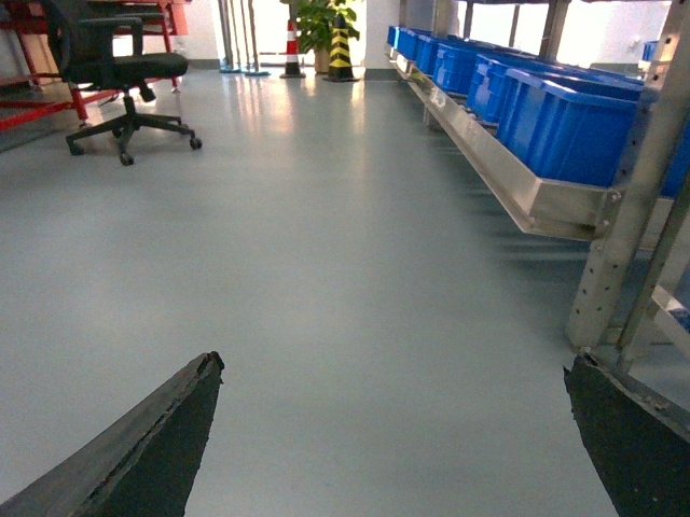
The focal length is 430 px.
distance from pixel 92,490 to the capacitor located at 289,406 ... not in this picture
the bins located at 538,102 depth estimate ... 877 mm
